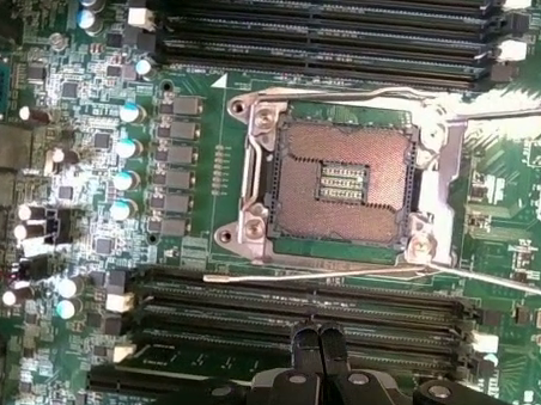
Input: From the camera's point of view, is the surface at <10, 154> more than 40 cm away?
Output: no
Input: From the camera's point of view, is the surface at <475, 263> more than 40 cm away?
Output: no
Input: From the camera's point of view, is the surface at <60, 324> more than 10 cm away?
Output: yes
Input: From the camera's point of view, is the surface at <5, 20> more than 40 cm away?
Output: no
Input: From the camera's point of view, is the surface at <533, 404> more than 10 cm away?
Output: yes
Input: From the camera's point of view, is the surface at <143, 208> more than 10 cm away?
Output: yes
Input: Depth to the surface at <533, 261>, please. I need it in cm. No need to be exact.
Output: 20 cm
